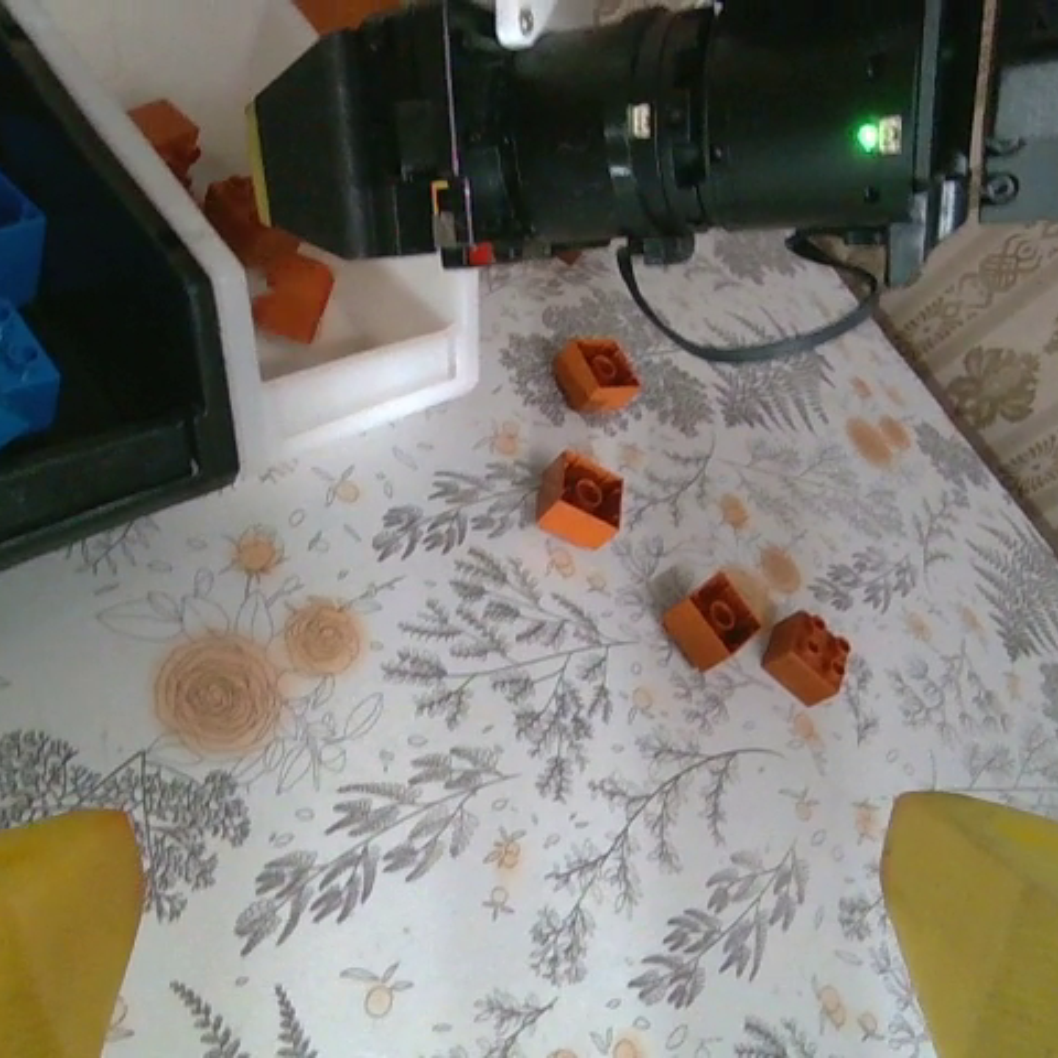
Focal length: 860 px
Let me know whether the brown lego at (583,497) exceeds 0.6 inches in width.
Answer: yes
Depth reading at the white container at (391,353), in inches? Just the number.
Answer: 12.7
